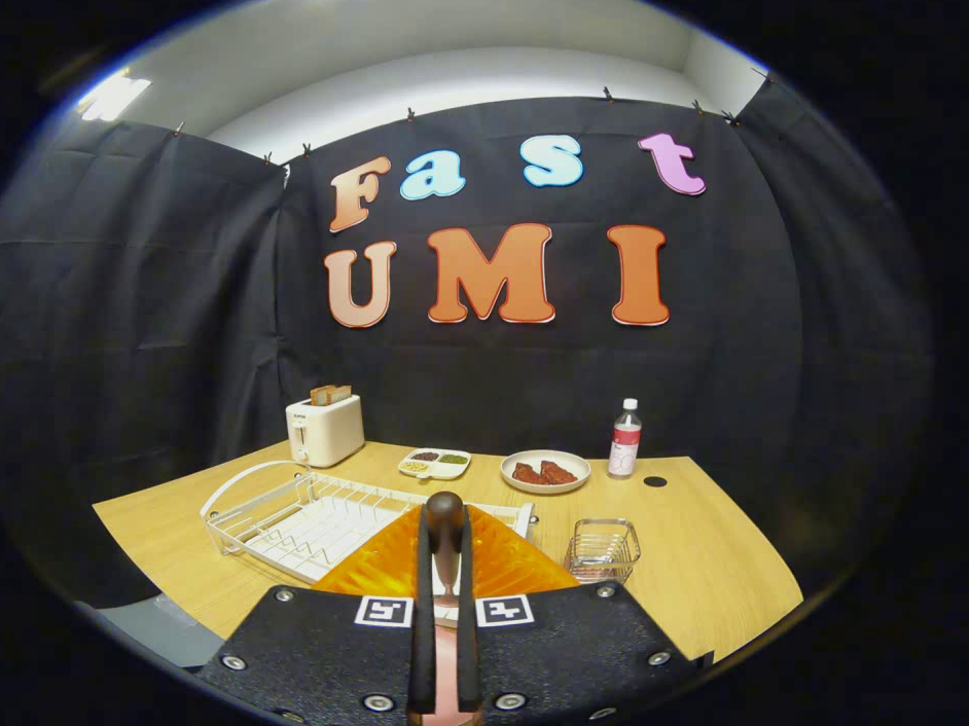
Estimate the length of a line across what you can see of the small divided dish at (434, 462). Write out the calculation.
Physical span: about 15.7 cm
Edge pixels: (398, 464), (469, 464)
Apparent span = 469 - 398 = 71 px
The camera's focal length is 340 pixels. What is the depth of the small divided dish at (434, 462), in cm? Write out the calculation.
Distance from the camera = focal length * physical span / apparent span = 340 * 15.7 / 71 = 75.2 cm
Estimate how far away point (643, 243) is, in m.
0.700
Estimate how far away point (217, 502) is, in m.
0.465
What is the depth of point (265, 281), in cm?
106.2
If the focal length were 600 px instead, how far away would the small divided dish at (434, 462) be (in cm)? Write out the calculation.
Distance from the camera = focal length * physical span / apparent span = 600 * 15.7 / 71 = 132.7 cm
